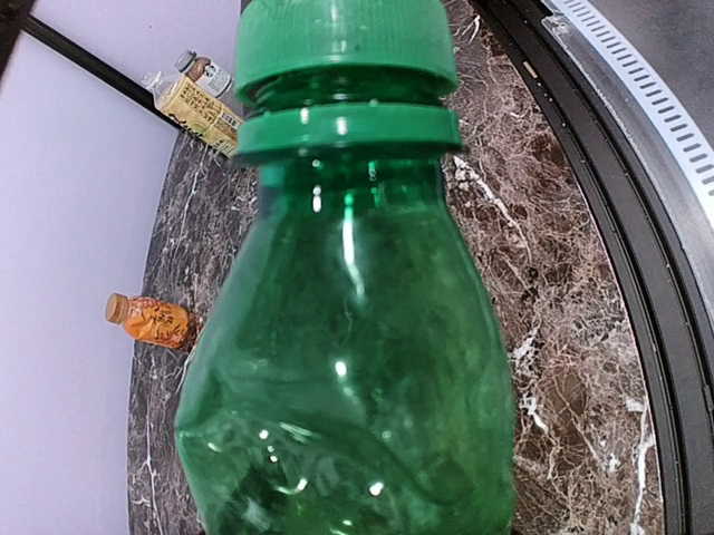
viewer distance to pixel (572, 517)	7.4 in
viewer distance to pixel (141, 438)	20.0 in
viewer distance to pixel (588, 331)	9.1 in
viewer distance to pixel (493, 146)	12.8 in
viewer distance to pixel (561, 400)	8.9 in
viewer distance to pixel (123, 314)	17.4 in
